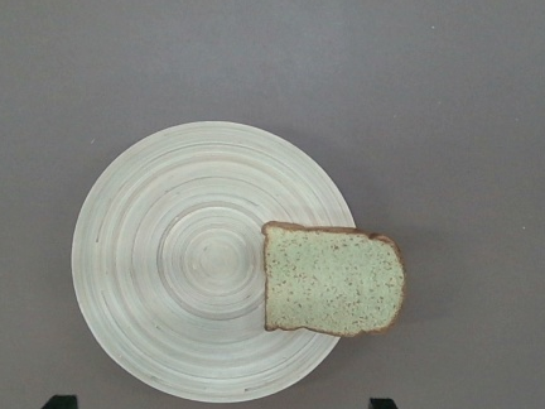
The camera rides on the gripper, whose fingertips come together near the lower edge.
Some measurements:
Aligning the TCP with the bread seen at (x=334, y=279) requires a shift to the right.
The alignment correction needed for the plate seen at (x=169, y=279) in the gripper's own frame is 8.5 centimeters to the left and 3.2 centimeters down.
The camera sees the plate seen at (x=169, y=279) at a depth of 53.5 centimeters.
